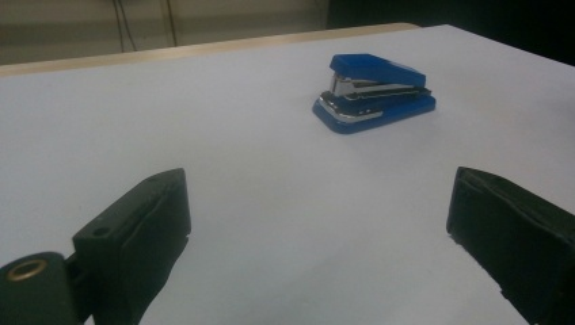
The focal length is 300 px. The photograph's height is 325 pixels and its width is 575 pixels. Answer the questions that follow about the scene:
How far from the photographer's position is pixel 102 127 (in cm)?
25.5

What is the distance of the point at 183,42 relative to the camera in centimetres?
141.5

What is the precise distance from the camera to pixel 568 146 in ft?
0.932

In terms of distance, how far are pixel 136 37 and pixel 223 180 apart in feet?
4.461

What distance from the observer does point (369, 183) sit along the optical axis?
225 millimetres

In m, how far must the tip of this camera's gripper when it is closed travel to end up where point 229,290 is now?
0.084

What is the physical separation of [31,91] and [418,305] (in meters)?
0.380

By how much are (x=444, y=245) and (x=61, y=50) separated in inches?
58.11

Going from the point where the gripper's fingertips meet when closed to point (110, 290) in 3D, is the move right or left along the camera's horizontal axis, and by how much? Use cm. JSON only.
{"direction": "left", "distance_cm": 4.7}

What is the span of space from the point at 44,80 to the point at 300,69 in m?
0.284

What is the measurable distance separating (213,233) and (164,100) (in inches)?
6.88

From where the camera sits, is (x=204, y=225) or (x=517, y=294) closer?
(x=517, y=294)

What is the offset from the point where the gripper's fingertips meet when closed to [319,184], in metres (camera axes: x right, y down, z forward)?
(0.014, 0.009, 0.107)

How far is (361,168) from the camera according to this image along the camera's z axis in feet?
0.782

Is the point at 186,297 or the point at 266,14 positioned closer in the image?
the point at 186,297

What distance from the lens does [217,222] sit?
0.188m

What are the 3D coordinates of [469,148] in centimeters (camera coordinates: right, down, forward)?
(16.9, -1.3, 27.1)

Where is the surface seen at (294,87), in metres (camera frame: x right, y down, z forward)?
(0.008, -0.087, 0.339)

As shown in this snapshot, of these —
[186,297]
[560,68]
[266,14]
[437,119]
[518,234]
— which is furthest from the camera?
[266,14]

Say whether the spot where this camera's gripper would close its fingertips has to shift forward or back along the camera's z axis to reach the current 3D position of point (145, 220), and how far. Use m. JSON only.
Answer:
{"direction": "back", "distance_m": 0.046}

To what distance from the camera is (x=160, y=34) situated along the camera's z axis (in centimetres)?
133.8

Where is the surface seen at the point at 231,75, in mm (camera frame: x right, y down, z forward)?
(-68, -105, 351)

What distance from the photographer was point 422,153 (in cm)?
25.9

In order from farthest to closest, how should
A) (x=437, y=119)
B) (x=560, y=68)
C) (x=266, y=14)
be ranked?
(x=266, y=14), (x=560, y=68), (x=437, y=119)

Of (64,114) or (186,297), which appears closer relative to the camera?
(186,297)

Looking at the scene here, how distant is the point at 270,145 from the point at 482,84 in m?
0.311

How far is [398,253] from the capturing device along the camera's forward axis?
18.0 cm
